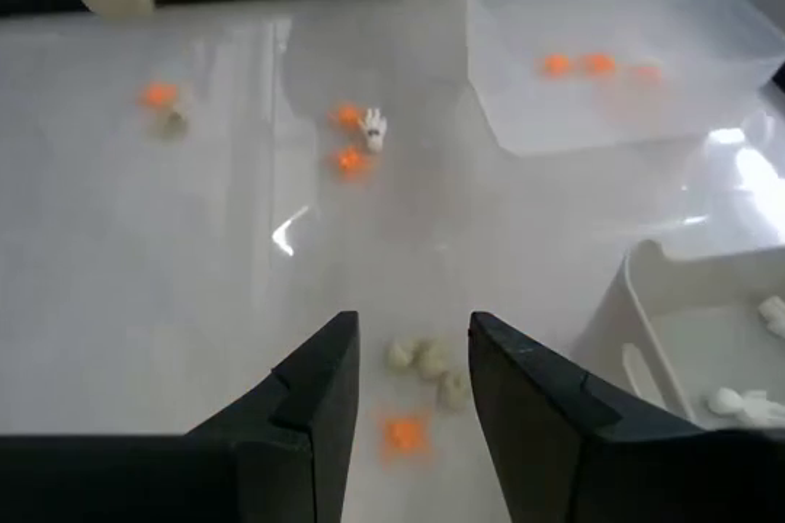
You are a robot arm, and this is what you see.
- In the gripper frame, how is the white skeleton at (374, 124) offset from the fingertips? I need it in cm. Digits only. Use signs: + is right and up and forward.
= (-1.5, 2.7, 25.3)
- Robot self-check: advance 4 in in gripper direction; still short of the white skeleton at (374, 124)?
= yes
